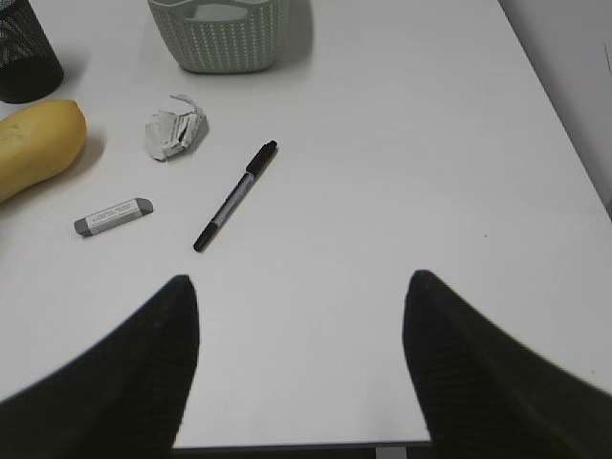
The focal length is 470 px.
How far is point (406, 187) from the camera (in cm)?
43.3
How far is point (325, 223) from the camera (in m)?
0.410
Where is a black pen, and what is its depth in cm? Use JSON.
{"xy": [262, 158], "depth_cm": 44.7}
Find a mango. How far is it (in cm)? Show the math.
Pixel: (43, 136)
Edge pixels: (18, 112), (50, 176)
Span in the image = sqrt((50 - 18)^2 + (176 - 112)^2) = 72 px
True span: about 6.2 cm
Distance from the camera = focal length * true span / span in the image = 470 * 6.2 / 72 = 40.5 cm
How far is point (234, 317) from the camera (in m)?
0.358
